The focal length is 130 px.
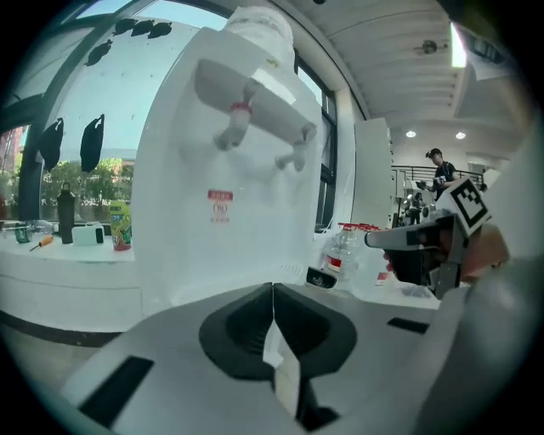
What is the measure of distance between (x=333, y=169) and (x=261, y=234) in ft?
5.689

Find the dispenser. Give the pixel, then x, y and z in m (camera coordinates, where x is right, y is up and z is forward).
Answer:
(222, 171), at (-0.064, 0.062, 0.157)

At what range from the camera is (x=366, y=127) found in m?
1.217

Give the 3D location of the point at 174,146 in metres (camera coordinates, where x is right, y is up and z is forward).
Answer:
(-0.103, 0.077, 0.108)

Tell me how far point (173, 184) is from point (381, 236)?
277 millimetres

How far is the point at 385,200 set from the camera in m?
1.140

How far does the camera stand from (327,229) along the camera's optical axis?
1.565m

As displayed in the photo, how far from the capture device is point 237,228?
181mm

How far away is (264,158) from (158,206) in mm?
164

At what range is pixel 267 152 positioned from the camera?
0.201 m

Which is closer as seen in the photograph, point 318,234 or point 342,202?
point 318,234

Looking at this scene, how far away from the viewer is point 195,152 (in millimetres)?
129

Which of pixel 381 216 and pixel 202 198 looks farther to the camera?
pixel 381 216

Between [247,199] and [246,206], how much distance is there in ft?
0.034

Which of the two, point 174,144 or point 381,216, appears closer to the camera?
point 174,144

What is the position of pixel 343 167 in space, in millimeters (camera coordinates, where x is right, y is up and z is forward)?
(947, 658, 1486)

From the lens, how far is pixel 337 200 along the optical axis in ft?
5.120

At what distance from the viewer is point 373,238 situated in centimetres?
16.6
